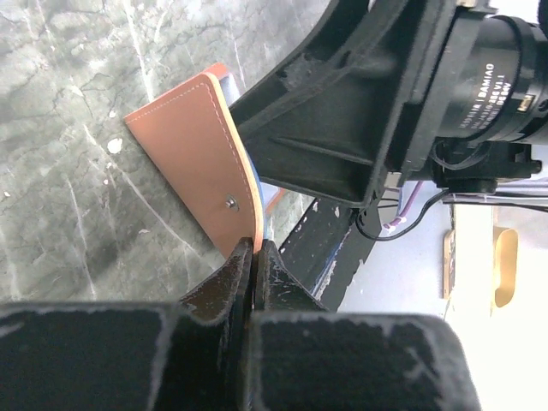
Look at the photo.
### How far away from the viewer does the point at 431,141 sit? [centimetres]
around 14.9 centimetres

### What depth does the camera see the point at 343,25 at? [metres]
around 0.176 metres

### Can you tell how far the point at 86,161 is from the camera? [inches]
around 6.2 inches

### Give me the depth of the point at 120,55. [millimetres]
around 167 millimetres

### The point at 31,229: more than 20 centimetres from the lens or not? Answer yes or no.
no

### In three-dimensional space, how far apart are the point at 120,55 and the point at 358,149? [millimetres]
around 127 millimetres

